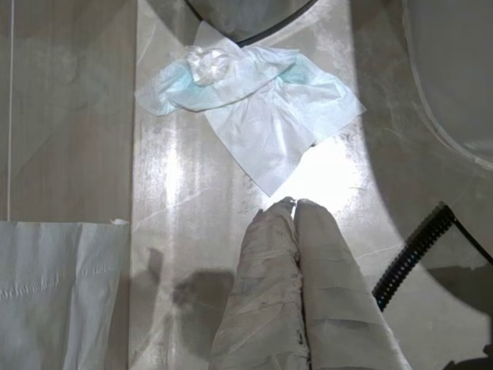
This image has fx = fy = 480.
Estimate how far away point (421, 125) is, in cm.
59.7
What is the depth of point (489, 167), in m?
0.592
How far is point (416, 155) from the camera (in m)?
0.597
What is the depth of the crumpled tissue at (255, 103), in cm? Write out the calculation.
Real size ≈ 19.5 cm
Edges: (185, 55), (314, 144)
Size in the image = √((314 − 185)² + (144 − 55)²) = 157 px
Distance from the camera = focal length × real size ÷ size in the image = 480 × 19.5 ÷ 157 = 59.6 cm
